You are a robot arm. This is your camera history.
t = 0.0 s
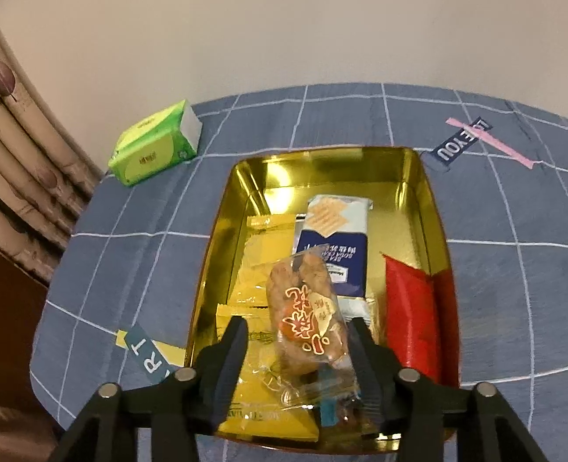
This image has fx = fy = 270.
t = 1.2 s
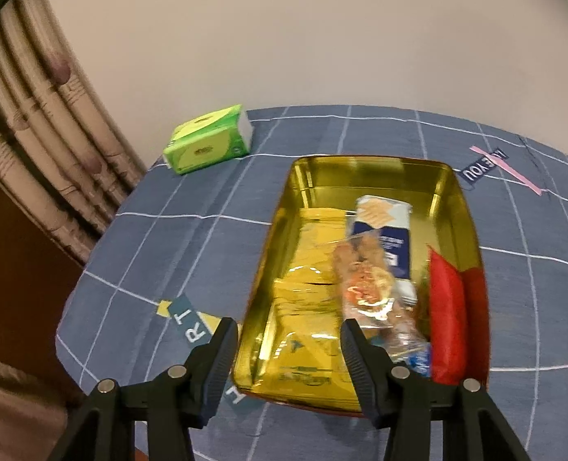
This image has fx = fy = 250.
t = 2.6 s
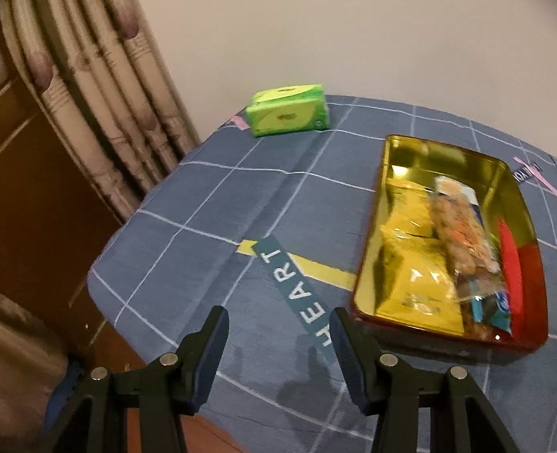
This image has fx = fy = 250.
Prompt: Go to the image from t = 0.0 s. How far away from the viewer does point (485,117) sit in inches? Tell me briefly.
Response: Point (485,117) is at a depth of 11 in.

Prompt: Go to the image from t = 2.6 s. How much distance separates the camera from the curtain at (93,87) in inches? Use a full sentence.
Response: The curtain at (93,87) lies at roughly 19 in from the camera.

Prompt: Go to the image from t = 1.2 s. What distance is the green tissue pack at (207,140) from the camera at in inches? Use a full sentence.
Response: From the lens, the green tissue pack at (207,140) is about 14 in away.

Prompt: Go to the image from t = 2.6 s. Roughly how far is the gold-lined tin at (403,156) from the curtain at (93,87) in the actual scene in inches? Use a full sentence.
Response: Measured in 3D, the distance from the gold-lined tin at (403,156) to the curtain at (93,87) is 31 in.

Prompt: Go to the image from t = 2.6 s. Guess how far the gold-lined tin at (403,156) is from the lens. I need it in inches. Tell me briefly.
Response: The gold-lined tin at (403,156) sits 11 in from the camera.

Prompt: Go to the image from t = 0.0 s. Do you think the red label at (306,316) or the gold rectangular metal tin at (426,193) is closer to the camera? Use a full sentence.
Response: For the red label at (306,316) versus the gold rectangular metal tin at (426,193), closer to the camera is the red label.

